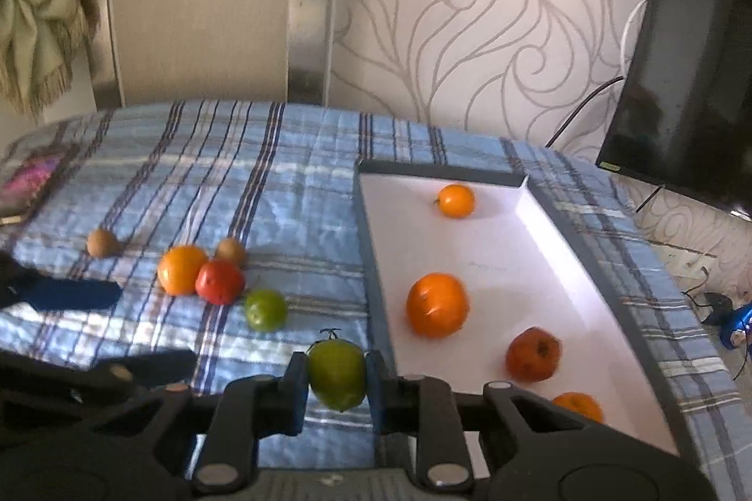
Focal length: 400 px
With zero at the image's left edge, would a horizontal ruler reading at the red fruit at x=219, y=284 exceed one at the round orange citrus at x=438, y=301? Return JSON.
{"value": "no"}
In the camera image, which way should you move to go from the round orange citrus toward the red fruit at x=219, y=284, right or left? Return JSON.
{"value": "left"}
